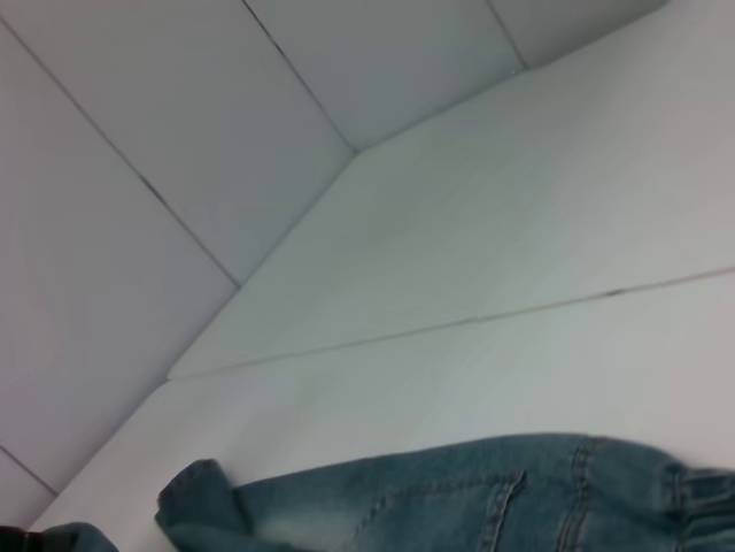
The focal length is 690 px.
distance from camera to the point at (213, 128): 43.2 inches.
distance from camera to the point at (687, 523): 11.8 inches.
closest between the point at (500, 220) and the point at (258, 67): The point at (500, 220).
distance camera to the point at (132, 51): 40.2 inches.
